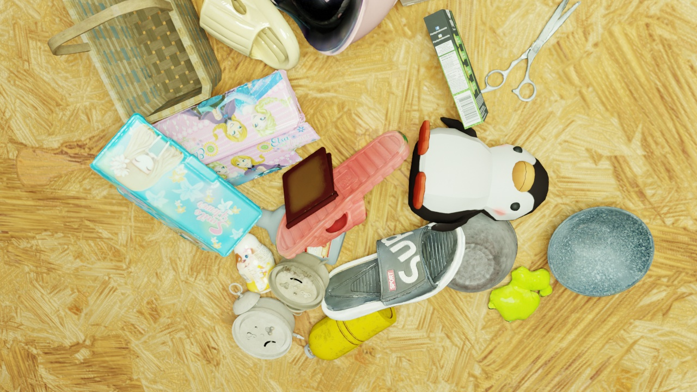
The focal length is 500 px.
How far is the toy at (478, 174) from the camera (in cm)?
69.8
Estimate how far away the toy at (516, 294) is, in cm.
77.1
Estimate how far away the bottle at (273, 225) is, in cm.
80.1
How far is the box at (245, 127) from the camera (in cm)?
74.0
